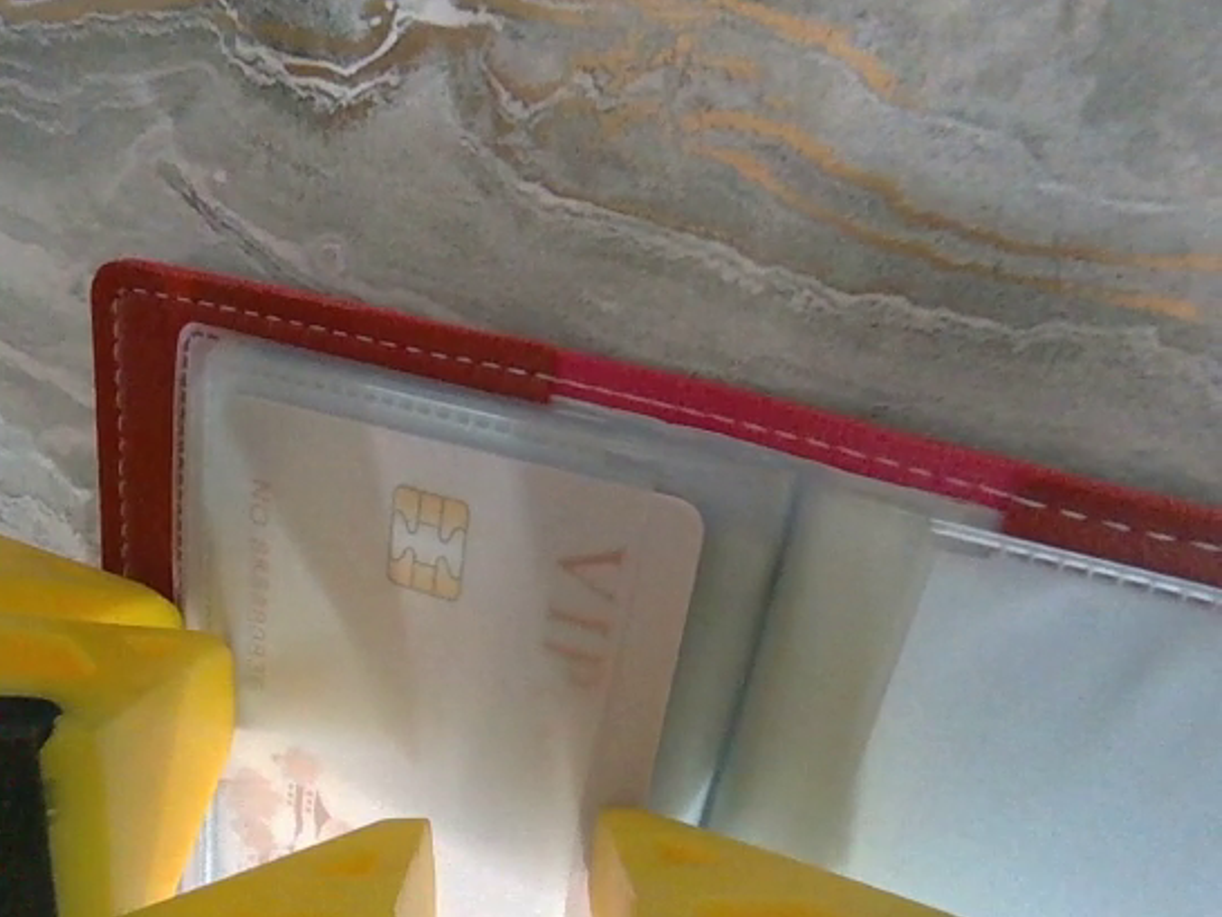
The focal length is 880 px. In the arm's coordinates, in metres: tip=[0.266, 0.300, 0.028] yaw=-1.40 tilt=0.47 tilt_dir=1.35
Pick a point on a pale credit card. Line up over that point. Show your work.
Pale credit card: at (463, 635)
Going straight down, the gripper lands at: (535, 829)
Offset right in the image ≈ -0.008 m
Offset up in the image ≈ 0.022 m
Image right, in the arm's axes = (cos(yaw), sin(yaw)) = (cos(-1.40), sin(-1.40)) = (0.170, -0.985)
Image up, in the arm's axes = (-sin(yaw), cos(yaw)) = (0.985, 0.170)
Move = offset right × image right + offset up × image up = -0.008 × (0.170, -0.985) + 0.022 × (0.985, 0.170) = (0.020, 0.012) m
Target = tip + move = (0.266, 0.300) + (0.020, 0.012) = (0.286, 0.312) m
Length of the move = √(0.020² + 0.012²) = 0.023 m
Lined up before the move (within 0.02 m)? 0.023 ≥ 0.02, so no
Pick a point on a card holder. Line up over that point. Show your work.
Card holder: at (135, 413)
Going straight down, the gripper lands at: (535, 829)
Offset right in the image ≈ -0.053 m
Offset up in the image ≈ 0.044 m
Image right, in the arm's axes = (cos(yaw), sin(yaw)) = (cos(-1.40), sin(-1.40)) = (0.170, -0.985)
Image up, in the arm's axes = (-sin(yaw), cos(yaw)) = (0.985, 0.170)
Move = offset right × image right + offset up × image up = -0.053 × (0.170, -0.985) + 0.044 × (0.985, 0.170) = (0.034, 0.060) m
Target = tip + move = (0.266, 0.300) + (0.034, 0.060) = (0.300, 0.360) m
Length of the move = √(0.034² + 0.060²) = 0.069 m
Lined up before the move (within 0.02 m)? 0.069 ≥ 0.02, so no
